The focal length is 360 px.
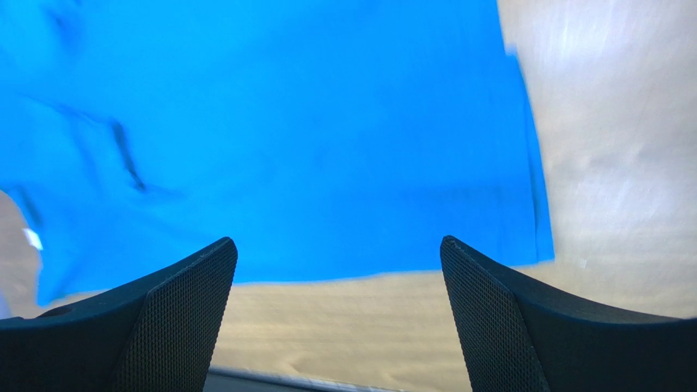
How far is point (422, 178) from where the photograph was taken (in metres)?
0.264

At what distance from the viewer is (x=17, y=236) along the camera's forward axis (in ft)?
1.690

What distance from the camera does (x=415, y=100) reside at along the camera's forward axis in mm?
252

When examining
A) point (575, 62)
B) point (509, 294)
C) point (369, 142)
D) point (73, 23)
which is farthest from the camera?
point (73, 23)

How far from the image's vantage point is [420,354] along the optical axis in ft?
0.997

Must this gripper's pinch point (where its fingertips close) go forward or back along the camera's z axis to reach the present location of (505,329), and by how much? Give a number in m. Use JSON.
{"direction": "back", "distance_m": 0.062}

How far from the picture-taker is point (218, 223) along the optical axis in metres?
0.353

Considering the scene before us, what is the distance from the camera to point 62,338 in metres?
0.061

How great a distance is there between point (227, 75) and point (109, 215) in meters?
0.246

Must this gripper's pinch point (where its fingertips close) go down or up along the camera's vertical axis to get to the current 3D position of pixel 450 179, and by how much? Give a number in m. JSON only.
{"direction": "up", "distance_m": 0.033}

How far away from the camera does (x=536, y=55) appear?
0.716 feet

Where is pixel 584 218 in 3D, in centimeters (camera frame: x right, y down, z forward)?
(15.3, 1.3, 23.0)

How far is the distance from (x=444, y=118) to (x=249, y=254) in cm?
22.2

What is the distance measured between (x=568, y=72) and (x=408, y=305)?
0.666ft

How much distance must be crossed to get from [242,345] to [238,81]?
0.277 meters

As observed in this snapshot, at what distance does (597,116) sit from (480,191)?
8.3 cm

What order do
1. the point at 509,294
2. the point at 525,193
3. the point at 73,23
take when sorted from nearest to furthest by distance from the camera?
the point at 509,294 < the point at 525,193 < the point at 73,23

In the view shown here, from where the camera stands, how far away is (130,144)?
37.4 cm

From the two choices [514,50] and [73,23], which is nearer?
[514,50]

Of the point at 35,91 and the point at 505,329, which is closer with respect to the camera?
the point at 505,329

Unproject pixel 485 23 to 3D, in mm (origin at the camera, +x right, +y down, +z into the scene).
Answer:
(87, -111, 224)

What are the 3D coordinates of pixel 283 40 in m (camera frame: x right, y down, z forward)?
(-0.052, -0.125, 0.279)

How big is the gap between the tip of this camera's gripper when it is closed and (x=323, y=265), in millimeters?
174

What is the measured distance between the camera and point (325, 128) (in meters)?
0.284

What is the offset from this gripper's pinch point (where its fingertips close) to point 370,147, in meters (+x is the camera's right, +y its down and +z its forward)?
(0.021, -0.059, 0.125)

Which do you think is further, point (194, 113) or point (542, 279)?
point (194, 113)

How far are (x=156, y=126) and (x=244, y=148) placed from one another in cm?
10.9
